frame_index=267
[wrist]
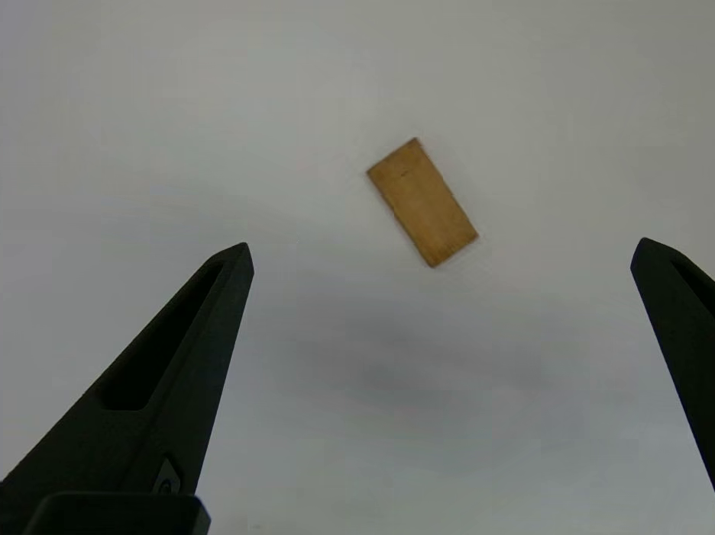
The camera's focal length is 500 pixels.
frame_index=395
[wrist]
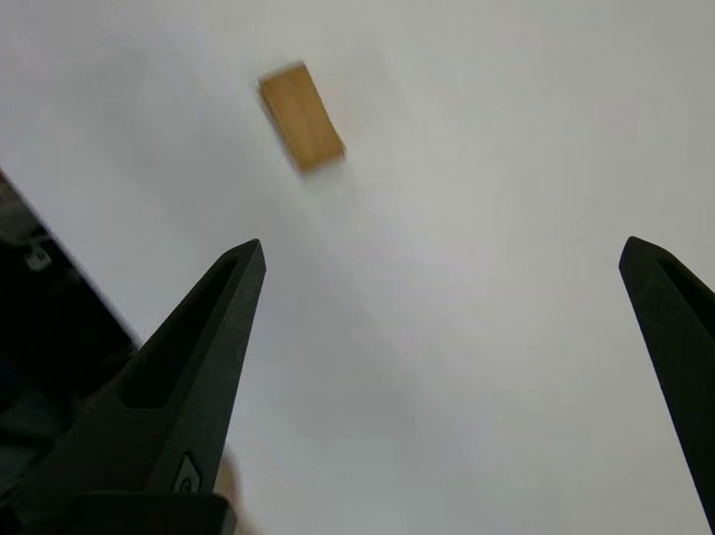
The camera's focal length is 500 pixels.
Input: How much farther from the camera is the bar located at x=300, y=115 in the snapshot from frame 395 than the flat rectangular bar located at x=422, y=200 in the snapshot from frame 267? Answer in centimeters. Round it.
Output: 5 cm.
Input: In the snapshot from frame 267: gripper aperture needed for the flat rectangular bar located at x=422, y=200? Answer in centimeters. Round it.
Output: 3 cm.
